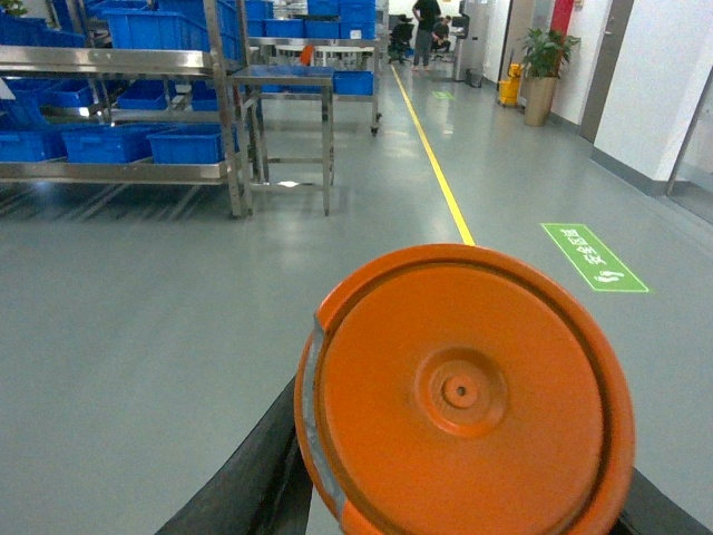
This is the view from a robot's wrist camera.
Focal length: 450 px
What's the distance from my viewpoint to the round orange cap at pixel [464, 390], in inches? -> 2.7 inches
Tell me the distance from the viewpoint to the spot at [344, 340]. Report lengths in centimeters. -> 6.9 centimeters
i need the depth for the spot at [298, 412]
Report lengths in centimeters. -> 6.9 centimeters
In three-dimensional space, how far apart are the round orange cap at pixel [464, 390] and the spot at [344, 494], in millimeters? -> 23 millimeters
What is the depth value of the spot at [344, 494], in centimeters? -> 6.4 centimeters
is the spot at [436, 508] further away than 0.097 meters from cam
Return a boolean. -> False
